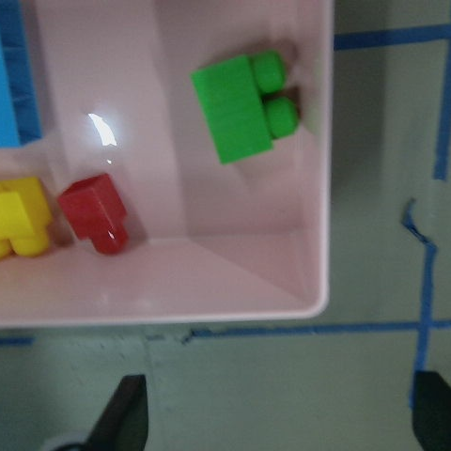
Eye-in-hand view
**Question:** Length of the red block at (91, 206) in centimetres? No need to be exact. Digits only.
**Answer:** 6

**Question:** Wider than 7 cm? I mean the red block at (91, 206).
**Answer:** No

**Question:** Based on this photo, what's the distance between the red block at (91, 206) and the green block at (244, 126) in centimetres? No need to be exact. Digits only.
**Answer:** 13

